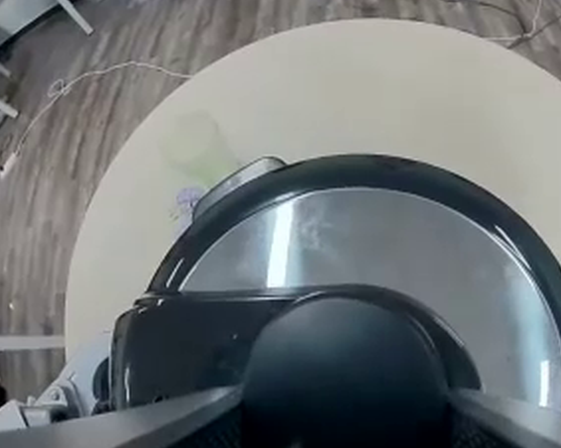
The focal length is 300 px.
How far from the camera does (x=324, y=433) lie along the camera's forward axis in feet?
0.22

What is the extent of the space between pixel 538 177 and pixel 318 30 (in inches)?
18.25

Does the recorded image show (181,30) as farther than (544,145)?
Yes

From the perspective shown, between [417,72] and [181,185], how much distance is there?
1.397 feet

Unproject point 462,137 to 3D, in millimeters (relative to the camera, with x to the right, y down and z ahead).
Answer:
(263, -134, 383)

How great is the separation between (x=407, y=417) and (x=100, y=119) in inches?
89.75

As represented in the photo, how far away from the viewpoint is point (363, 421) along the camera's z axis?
0.213 ft

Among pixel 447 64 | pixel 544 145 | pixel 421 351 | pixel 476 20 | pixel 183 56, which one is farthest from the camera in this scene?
pixel 183 56

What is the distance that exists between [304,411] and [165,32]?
8.111 ft

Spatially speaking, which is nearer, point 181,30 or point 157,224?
point 157,224

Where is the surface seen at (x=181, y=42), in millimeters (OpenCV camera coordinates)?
(-682, -1175, 1845)

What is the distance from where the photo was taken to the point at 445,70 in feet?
1.40

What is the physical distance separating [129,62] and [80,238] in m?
1.97

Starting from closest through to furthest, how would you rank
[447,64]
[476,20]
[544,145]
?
[544,145] < [447,64] < [476,20]

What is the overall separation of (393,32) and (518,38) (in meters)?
1.47

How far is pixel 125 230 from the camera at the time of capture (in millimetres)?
490

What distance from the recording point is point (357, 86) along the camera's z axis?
458mm

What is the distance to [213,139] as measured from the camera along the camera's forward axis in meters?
0.38

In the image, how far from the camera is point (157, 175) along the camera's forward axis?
0.51 m

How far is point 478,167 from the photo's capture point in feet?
1.19

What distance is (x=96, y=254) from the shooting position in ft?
1.62

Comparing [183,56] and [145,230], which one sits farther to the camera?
[183,56]

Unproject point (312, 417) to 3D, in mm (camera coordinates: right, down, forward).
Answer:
(6, 50, 69)
